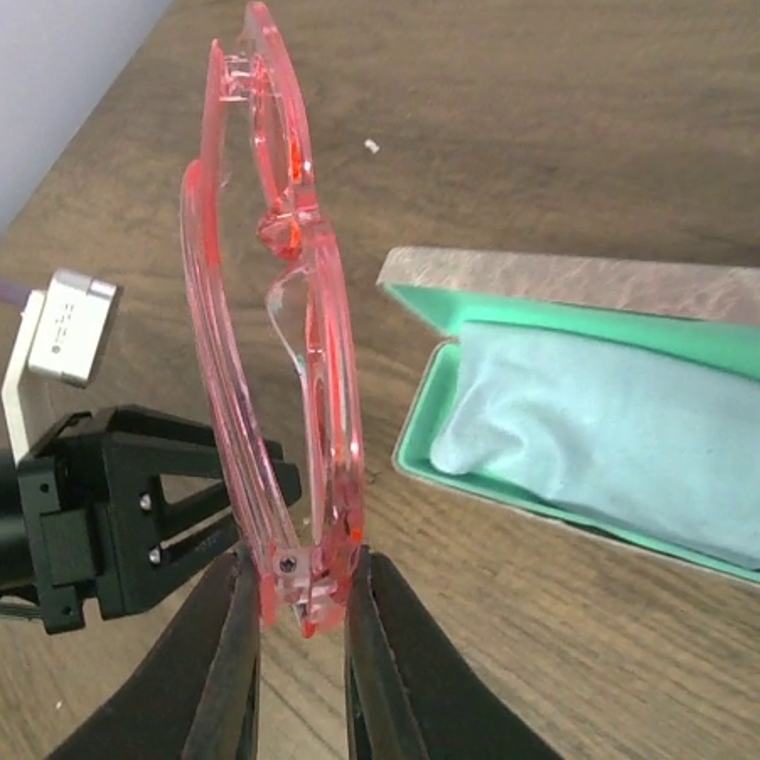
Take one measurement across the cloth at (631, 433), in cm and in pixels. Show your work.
Physical size: about 6.5 cm
Edges: (607, 523), (654, 352)
Size in the image = sqrt((654 - 607)^2 + (523 - 352)^2) = 177 px
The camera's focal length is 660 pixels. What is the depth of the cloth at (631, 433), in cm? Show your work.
Distance = focal length * physical size / size in the image = 660 * 6.5 / 177 = 24.2 cm
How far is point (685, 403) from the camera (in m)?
0.23
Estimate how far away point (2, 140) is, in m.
0.69
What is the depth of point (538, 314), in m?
0.26
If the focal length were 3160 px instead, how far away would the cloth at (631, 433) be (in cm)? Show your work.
Distance = focal length * physical size / size in the image = 3160 * 6.5 / 177 = 116.0 cm
